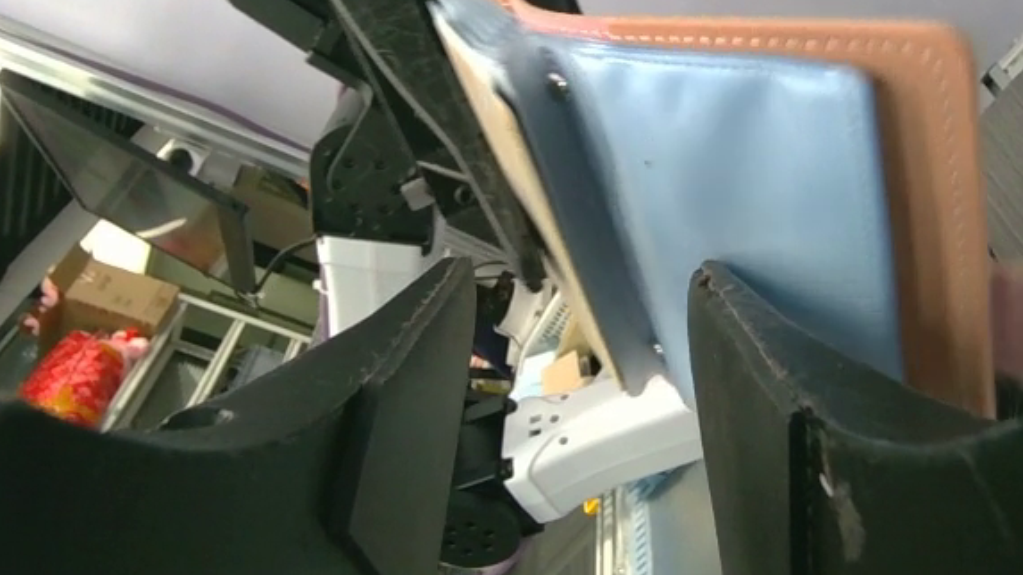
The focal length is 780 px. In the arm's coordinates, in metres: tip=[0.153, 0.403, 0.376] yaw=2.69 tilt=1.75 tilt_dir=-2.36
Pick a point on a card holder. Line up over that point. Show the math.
Card holder: at (914, 58)
Going straight down, the gripper lands: right of the image
Offset right in the image: about 0.069 m (measured parallel to the ground, though from here the point appears left of the landing spot)
Offset up in the image: about -0.029 m
Image right, in the arm's axes = (cos(yaw), sin(yaw)) = (cos(2.69), sin(2.69)) = (-0.900, 0.436)
Image up, in the arm's axes = (-sin(yaw), cos(yaw)) = (-0.436, -0.900)
Move = offset right * image right + offset up * image up = 0.069 * (-0.900, 0.436) + (-0.029) * (-0.436, -0.900) = (-0.049, 0.056) m
New position = tip + move = (0.153, 0.403) + (-0.049, 0.056) = (0.104, 0.459) m
Distance to move = sqrt((-0.049)^2 + 0.056^2) = 0.074 m
Lined up before the move (within 0.02 m)? 0.074 >= 0.02, so no
